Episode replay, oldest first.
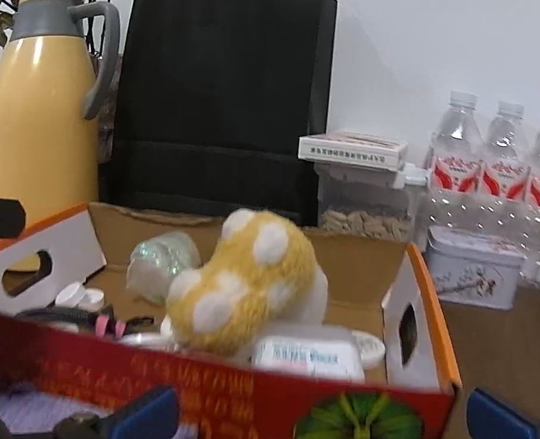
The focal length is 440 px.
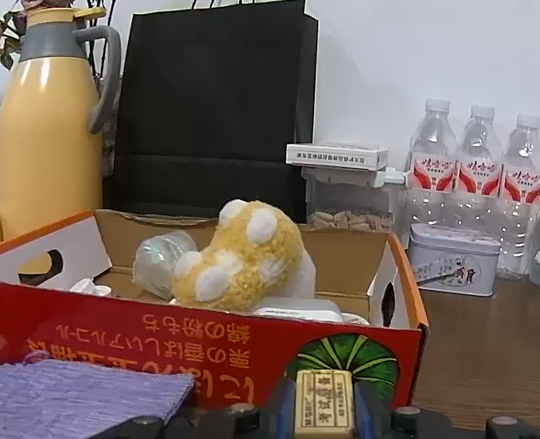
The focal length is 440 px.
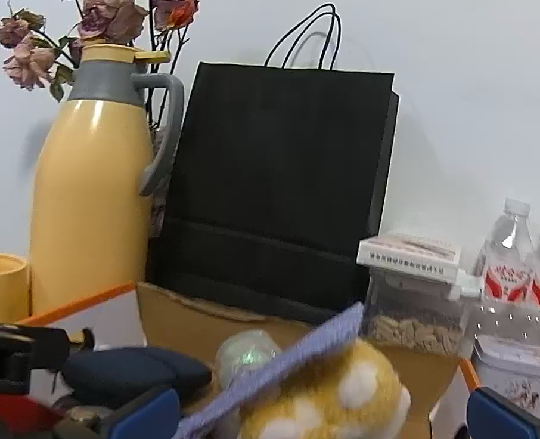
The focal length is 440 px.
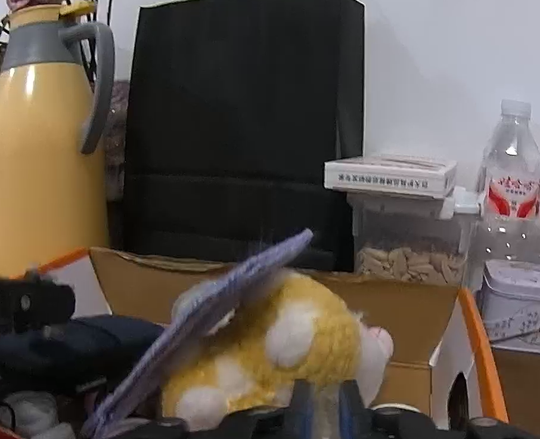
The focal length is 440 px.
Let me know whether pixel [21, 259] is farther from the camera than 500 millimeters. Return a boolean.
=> False
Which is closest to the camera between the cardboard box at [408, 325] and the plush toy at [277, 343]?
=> The plush toy
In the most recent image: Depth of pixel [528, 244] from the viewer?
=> 390 millimeters
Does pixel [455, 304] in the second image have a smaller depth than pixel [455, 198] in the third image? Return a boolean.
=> True
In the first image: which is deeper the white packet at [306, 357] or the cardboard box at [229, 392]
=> The white packet
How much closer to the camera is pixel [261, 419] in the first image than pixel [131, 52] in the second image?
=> 373 millimeters
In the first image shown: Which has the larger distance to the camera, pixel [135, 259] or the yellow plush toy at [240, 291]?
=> Pixel [135, 259]
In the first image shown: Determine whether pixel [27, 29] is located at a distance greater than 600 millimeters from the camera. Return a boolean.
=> False
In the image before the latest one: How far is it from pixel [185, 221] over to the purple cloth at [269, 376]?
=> 340 millimeters
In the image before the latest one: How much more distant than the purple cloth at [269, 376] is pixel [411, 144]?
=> 324 millimeters
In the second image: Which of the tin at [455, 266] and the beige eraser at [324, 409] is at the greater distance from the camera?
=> The tin
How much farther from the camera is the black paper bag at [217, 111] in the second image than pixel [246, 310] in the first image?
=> 288 millimeters
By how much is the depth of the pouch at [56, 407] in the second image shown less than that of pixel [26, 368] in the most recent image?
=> 29 millimeters
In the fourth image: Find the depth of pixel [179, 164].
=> 465 millimeters
